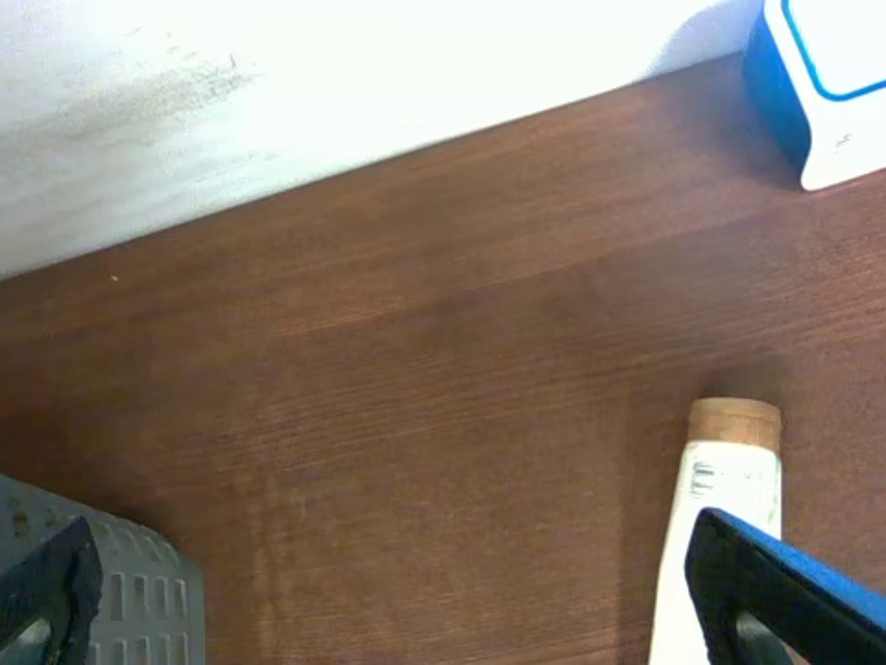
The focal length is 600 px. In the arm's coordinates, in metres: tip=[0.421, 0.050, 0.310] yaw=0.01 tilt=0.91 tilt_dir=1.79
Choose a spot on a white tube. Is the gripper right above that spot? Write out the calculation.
White tube: pixel (730, 473)
Going straight down, the gripper lands at: (527, 591)
Offset right in the picture ≈ 0.119 m
Offset up in the picture ≈ 0.059 m
Picture right, in the arm's axes = (cos(yaw), sin(yaw)) = (cos(0.01), sin(0.01)) = (1.000, 0.010)
Picture up, in the arm's axes = (-sin(yaw), cos(yaw)) = (-0.010, 1.000)
Move = offset right * picture right + offset up * picture up = 0.119 * (1.000, 0.010) + 0.059 * (-0.010, 1.000) = (0.118, 0.060) m
Target = tip + move = (0.421, 0.050) + (0.118, 0.060) = (0.539, 0.110) m
Distance to move = sqrt(0.118^2 + 0.060^2) = 0.132 m
Lined up (within 0.02 m)? 0.132 >= 0.02, so no
